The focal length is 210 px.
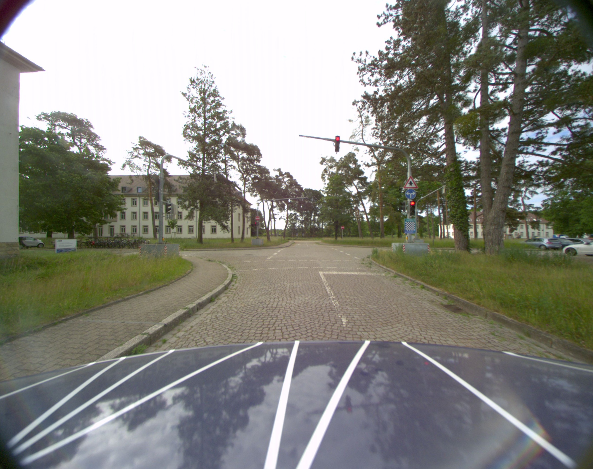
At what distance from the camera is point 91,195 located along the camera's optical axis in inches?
904

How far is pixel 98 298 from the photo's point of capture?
187 inches

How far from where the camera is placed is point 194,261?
1347 cm

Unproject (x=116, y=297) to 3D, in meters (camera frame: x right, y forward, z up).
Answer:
(-4.35, 4.98, -1.44)

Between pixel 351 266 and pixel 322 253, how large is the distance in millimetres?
7854

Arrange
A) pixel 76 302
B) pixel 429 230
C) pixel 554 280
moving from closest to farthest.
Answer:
pixel 76 302 < pixel 554 280 < pixel 429 230

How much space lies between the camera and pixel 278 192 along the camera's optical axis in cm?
3385

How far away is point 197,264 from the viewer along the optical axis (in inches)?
481

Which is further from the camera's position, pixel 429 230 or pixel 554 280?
pixel 429 230

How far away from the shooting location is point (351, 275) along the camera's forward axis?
889cm

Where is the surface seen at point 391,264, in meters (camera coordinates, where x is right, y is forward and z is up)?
(4.42, 9.78, -1.32)

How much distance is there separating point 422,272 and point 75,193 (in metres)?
32.6

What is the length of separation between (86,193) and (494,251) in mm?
35318

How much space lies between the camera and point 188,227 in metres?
52.9

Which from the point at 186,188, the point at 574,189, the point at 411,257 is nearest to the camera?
the point at 411,257

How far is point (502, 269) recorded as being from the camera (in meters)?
8.15

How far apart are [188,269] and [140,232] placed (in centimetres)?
5590

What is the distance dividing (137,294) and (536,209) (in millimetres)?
99446

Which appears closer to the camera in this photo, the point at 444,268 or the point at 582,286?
the point at 582,286

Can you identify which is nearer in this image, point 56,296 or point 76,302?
point 76,302

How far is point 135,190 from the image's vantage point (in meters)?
54.6

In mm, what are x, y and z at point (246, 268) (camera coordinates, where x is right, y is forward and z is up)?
(-2786, 11323, -1712)

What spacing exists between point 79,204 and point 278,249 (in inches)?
900
